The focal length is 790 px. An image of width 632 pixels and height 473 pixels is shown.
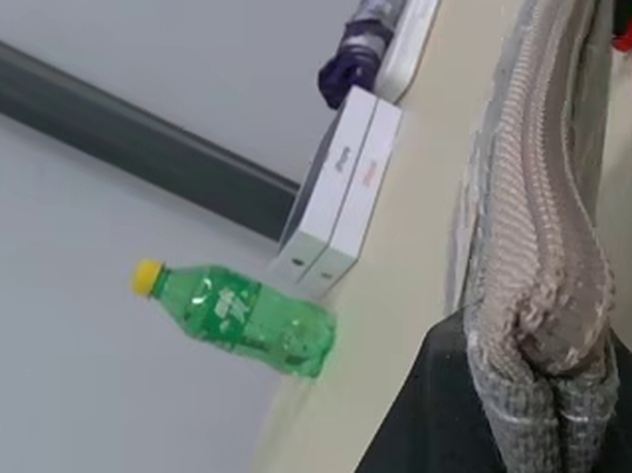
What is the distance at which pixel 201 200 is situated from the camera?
39.33 inches

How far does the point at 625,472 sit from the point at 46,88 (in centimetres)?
98.6

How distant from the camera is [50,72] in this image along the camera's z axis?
3.216 feet

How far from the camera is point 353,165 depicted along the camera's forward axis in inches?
25.65

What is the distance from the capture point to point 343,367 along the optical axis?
528 mm

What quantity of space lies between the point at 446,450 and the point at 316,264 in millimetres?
572

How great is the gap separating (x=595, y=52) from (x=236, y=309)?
0.47 metres

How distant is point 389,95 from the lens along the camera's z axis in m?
0.72

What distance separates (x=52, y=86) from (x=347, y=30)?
0.40 metres

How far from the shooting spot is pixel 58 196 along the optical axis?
965 mm

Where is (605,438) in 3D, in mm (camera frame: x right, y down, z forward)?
(24, 17, 63)

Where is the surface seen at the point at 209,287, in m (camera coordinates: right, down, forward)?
(-0.073, 0.037, 0.570)

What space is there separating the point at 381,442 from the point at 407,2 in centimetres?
73.7

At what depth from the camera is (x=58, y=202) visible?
961mm

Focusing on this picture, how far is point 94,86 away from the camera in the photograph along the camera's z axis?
39.26 inches

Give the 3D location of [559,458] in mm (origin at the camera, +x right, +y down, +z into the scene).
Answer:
(20, 18, 62)

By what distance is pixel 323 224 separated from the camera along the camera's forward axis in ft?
2.03
